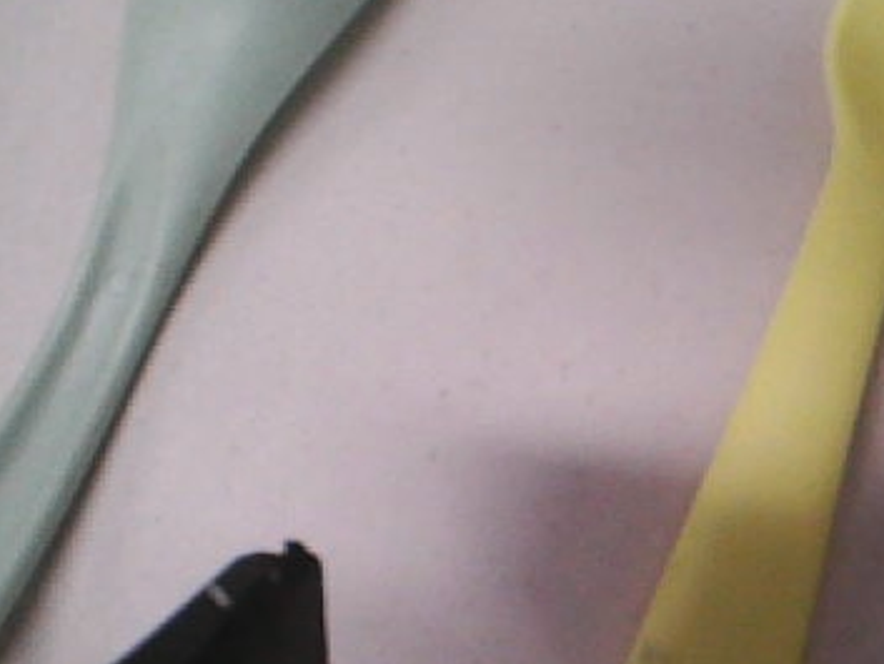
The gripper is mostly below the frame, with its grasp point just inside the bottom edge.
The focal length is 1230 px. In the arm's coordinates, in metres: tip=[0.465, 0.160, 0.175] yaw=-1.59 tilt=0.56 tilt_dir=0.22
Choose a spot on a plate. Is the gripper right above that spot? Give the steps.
Plate: pixel (569, 354)
Where the gripper would land: (683, 606)
Offset right in the picture ~ -0.016 m
Offset up in the picture ~ 0.033 m
Picture right, in the arm's axes = (cos(yaw), sin(yaw)) = (cos(-1.59), sin(-1.59)) = (-0.019, -1.000)
Picture up, in the arm's axes = (-sin(yaw), cos(yaw)) = (1.000, -0.019)
Move = offset right * picture right + offset up * picture up = -0.016 * (-0.019, -1.000) + 0.033 * (1.000, -0.019) = (0.033, 0.015) m
New position = tip + move = (0.465, 0.160) + (0.033, 0.015) = (0.498, 0.175) m
Distance to move = sqrt(0.033**2 + 0.015**2) = 0.036 m
Lined up (within 0.02 m)? 0.036 >= 0.02, so no
